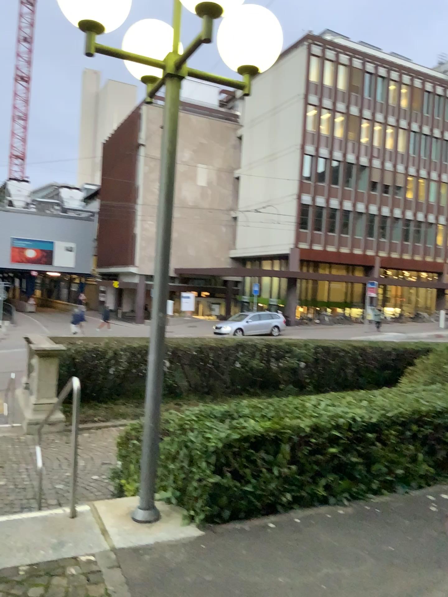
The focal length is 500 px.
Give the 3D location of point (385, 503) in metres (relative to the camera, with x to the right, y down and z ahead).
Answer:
(1.34, 1.76, 4.12)

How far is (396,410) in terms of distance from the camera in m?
4.55

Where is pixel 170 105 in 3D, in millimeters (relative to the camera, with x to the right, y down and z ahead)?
(-378, -1341, 3559)

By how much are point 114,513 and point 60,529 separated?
0.41 metres

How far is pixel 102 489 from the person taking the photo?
3.97 m

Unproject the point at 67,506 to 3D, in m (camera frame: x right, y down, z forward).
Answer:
(-1.14, 1.58, 3.65)

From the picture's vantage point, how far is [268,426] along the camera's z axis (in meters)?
3.96

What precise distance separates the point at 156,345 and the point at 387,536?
217 centimetres

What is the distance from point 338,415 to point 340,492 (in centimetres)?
63

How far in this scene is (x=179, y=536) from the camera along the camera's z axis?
131 inches

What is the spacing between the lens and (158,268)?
3.42 meters

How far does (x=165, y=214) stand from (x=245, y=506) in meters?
2.19

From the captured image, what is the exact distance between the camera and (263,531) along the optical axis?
3.49 meters

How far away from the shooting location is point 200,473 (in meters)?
3.71

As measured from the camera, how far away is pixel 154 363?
3463 mm

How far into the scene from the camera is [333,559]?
3199mm
